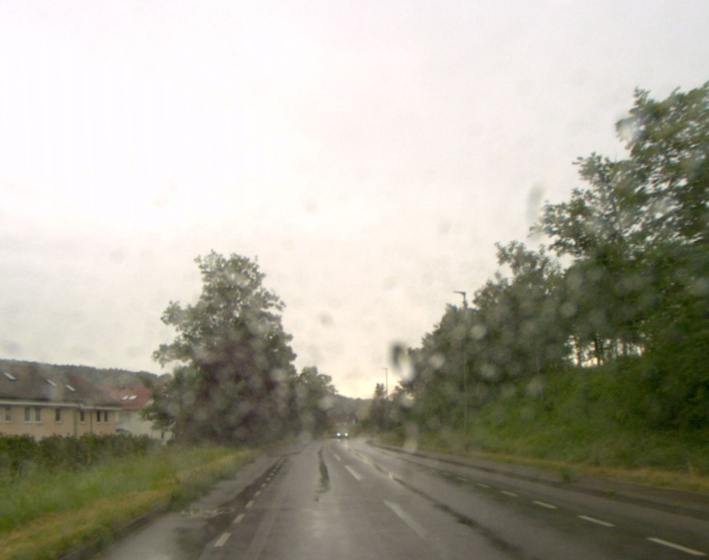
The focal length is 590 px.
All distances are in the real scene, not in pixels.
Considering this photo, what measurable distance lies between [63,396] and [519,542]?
2039 inches

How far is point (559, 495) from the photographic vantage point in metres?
12.6

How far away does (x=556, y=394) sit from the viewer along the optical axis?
30587 millimetres

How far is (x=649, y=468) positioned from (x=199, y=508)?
1104 centimetres

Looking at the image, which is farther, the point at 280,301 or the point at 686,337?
the point at 280,301

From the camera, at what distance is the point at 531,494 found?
506 inches

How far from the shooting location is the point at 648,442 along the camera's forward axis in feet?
53.6

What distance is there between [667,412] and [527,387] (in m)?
20.5

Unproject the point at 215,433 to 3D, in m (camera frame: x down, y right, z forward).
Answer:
(8.62, -8.08, 32.51)

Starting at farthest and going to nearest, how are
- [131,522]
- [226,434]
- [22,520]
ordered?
1. [226,434]
2. [131,522]
3. [22,520]

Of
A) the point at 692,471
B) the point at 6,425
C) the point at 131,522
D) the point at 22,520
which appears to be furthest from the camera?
the point at 6,425

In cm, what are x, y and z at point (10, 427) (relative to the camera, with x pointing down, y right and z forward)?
(1156, -2815, 4500)

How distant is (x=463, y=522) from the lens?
9381 mm

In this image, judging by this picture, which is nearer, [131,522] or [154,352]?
[131,522]

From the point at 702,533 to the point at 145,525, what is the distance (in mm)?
8483

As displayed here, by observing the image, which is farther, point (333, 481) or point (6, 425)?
point (6, 425)

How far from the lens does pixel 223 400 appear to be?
3382cm

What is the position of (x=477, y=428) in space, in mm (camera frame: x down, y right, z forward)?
(8352, 6889, 33099)

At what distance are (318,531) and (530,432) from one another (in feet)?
59.4

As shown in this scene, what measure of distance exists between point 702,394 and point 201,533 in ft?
37.7

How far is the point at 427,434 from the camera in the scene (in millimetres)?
41501

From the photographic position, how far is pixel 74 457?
62.4 feet

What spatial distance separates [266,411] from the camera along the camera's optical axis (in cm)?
3477
